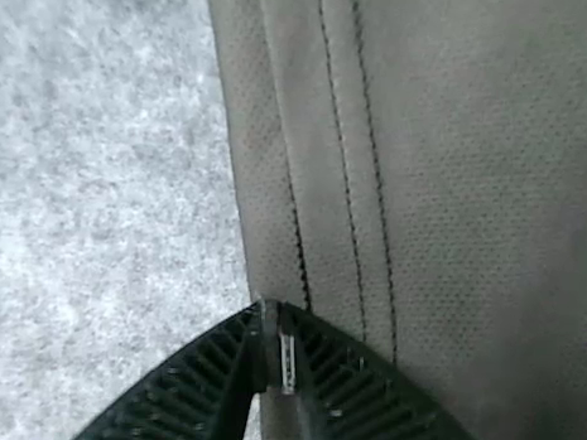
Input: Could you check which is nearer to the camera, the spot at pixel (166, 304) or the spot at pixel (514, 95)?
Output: the spot at pixel (514, 95)
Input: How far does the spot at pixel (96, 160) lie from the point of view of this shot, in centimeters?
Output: 12.5 cm
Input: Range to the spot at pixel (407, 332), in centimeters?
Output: 12.0 cm
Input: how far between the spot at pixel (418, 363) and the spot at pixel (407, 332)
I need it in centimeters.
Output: 0.7 cm
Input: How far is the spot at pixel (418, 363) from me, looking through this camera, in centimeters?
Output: 12.1 cm
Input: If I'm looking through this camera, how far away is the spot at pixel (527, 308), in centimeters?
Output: 11.7 cm
